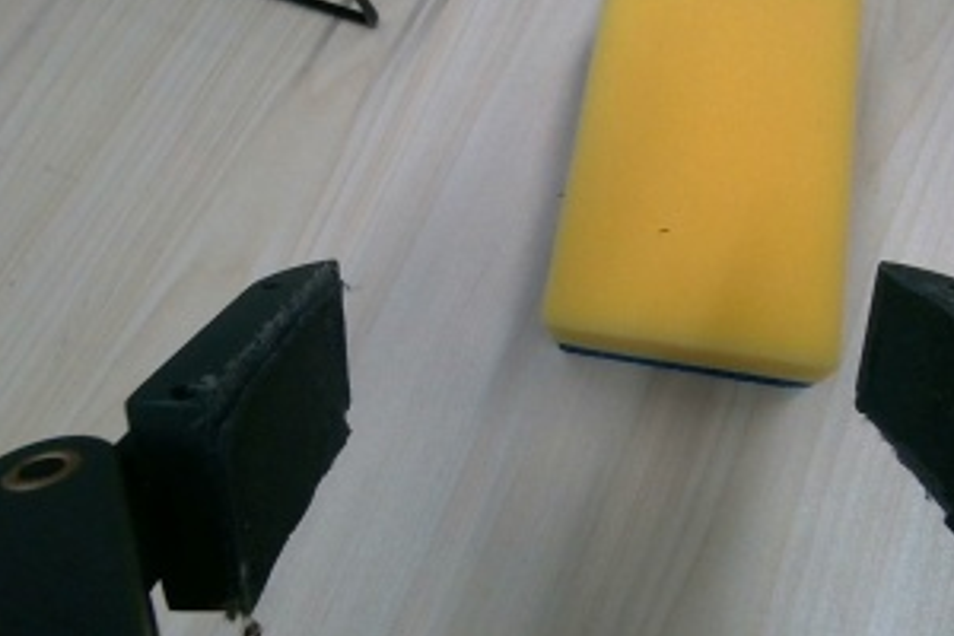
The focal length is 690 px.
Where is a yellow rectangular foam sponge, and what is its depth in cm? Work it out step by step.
Location: (701, 246)
Opposite edges: (572, 161), (848, 177)
Size in the image = √((848 − 572)² + (177 − 161)²) = 276 px
Physical size ≈ 6.8 cm
Depth = focal length × physical size ÷ size in the image = 690 × 6.8 ÷ 276 = 17.0 cm
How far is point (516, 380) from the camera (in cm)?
19.7
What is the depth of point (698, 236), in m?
0.167
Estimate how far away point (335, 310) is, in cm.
9.1
